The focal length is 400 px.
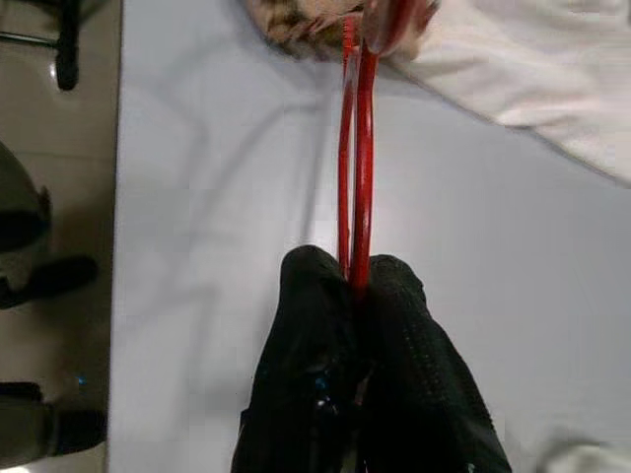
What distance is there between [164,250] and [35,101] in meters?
0.96

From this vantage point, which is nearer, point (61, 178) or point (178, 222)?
point (178, 222)

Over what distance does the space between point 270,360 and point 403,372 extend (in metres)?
0.02

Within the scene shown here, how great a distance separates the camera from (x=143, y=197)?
15.1 centimetres

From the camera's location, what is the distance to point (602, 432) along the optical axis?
0.19 meters

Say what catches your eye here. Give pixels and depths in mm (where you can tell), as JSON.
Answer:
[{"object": "plaid collar", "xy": [296, 30], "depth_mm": 216}, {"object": "hanger", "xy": [356, 148]}]

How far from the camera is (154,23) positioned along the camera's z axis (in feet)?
0.60

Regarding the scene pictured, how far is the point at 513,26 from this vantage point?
32.1 cm

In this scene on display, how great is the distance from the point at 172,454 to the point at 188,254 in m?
0.07

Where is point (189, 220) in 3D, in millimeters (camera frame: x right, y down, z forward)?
(-50, -5, 154)

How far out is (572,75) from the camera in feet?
1.07

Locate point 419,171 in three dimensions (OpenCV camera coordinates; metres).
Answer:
(0.054, -0.032, 0.212)

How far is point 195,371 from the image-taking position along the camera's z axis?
134 mm

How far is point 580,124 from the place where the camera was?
0.30 meters

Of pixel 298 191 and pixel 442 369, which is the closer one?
pixel 442 369

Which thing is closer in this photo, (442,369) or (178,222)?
(442,369)

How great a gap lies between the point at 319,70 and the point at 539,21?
0.780ft

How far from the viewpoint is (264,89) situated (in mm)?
193
